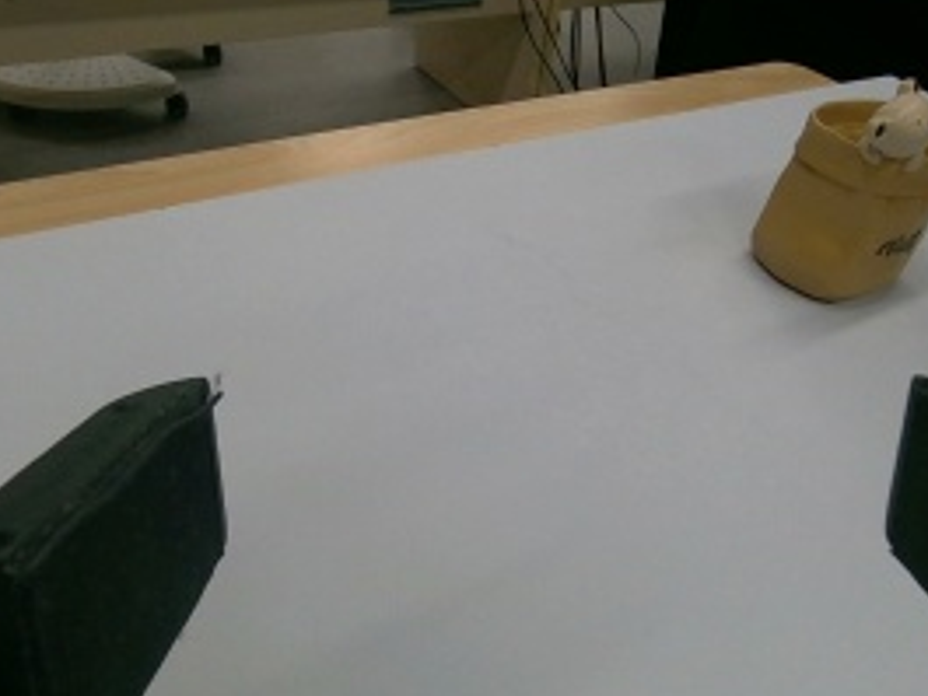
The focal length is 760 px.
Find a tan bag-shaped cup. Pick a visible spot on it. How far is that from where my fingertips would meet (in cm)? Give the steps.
Where the fingertips would meet: at (542, 417), depth ≈ 11.4 cm
Tan bag-shaped cup: at (856, 197), depth ≈ 34.4 cm
Forward = object depth - fingertip depth = 34.4 - 11.4 = 23.0 cm
Right of the fingertips ≈ 16.2 cm
Down from the fingertips ≈ -8.5 cm
Distance = √(forward² + right² + down²) = √(23.0² + 16.2² + (-8.5)²) = 29.4 cm
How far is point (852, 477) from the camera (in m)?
0.290
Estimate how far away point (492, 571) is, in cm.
24.5
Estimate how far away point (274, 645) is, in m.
0.220
